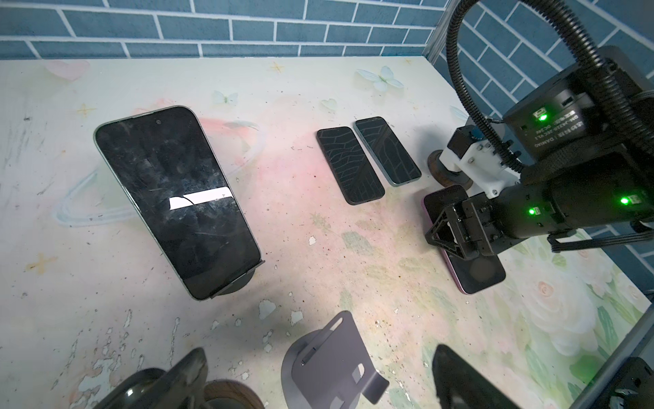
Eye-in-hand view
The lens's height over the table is 0.28 meters.
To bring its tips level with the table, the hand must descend 0.18 meters.
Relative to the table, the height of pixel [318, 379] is 0.09 meters.
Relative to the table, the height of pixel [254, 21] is 0.04 meters.
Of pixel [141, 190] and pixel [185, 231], pixel [185, 231] is lower.
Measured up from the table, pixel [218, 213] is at 0.09 meters.
